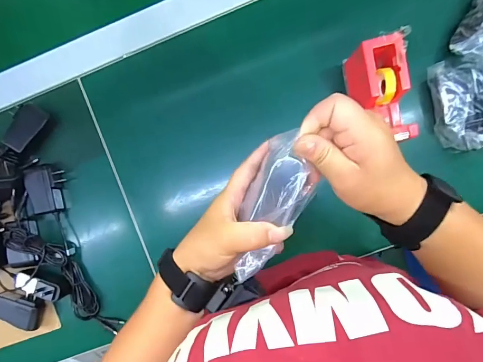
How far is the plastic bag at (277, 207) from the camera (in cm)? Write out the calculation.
Endpoints: (297, 135), (235, 275)
Physical span: about 12.5 cm
Span in the image = sqrt((297 - 235)^2 + (275 - 135)^2) = 153 px
Focal length: about 350 px
Distance from the camera = focal length * physical span / span in the image = 350 * 12.5 / 153 = 28.6 cm
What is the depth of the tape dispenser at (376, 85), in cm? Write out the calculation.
Endpoints: (381, 35), (398, 142)
Physical span: about 14.1 cm
Span in the image = sqrt((398 - 381)^2 + (142 - 35)^2) = 108 px
Distance from the camera = focal length * physical span / span in the image = 350 * 14.1 / 108 = 45.7 cm
